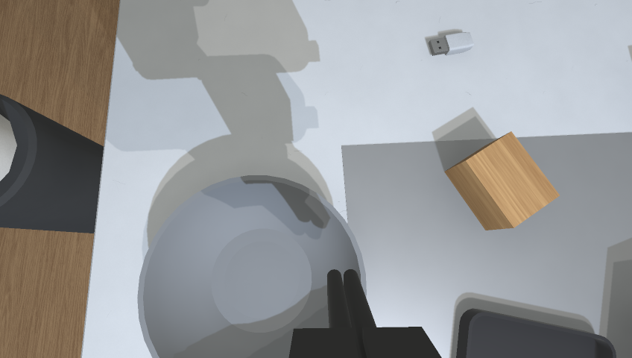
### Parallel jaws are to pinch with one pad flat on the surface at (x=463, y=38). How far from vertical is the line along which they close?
~2 deg

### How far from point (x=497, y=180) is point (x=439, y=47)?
~0.117 meters

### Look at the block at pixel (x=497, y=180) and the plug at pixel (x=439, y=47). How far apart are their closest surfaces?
~0.079 meters

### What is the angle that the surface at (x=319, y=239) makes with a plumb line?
~43 deg

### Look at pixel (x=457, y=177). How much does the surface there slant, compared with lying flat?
~90 deg

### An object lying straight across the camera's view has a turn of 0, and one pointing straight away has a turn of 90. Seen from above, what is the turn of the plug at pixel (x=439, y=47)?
~13 deg

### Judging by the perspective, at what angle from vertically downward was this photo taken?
~12 deg

